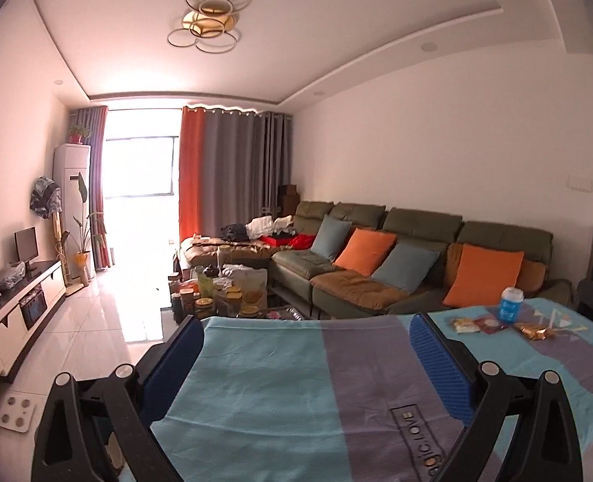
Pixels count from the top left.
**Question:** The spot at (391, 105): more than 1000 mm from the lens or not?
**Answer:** Yep

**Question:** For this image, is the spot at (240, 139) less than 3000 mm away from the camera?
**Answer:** Nope

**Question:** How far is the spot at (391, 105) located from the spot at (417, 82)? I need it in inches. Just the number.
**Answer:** 16.9

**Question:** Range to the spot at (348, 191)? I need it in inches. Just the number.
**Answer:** 121.4

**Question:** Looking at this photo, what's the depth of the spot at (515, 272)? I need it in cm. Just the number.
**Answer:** 108.2

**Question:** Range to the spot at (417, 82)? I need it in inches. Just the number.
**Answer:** 80.6

